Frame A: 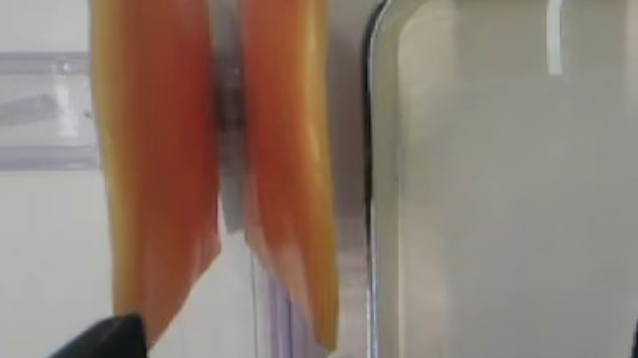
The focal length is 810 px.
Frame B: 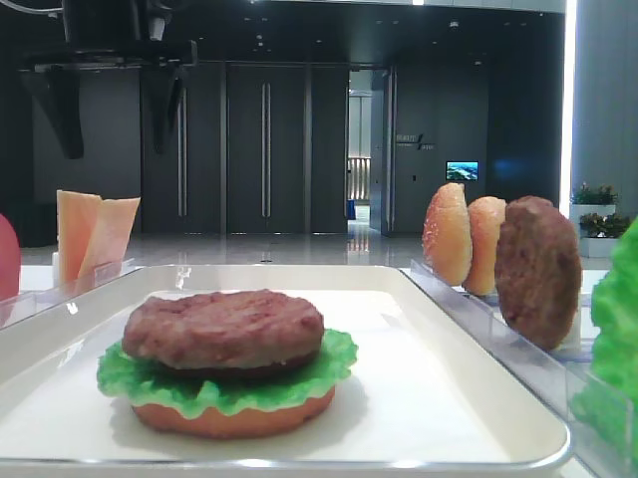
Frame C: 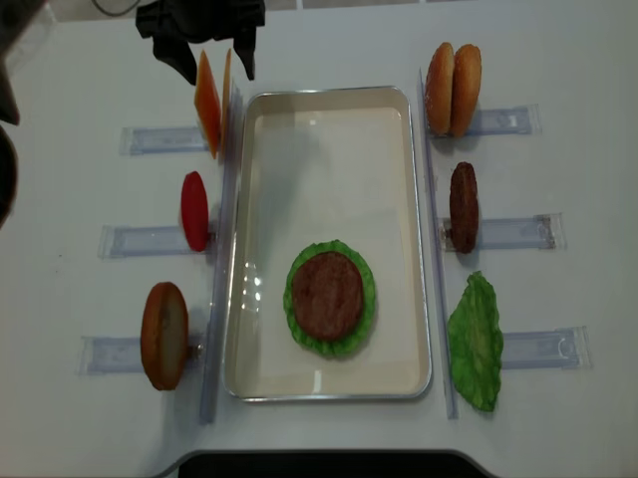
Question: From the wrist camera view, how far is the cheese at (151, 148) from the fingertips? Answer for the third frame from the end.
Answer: 6.9 cm

